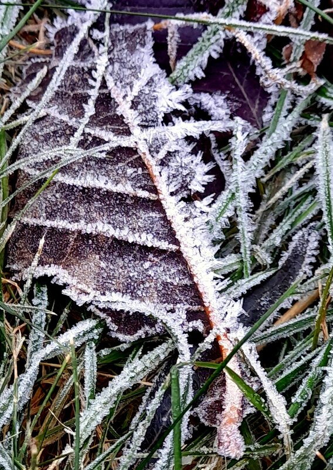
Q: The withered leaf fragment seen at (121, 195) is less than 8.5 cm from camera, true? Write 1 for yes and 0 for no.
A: 0
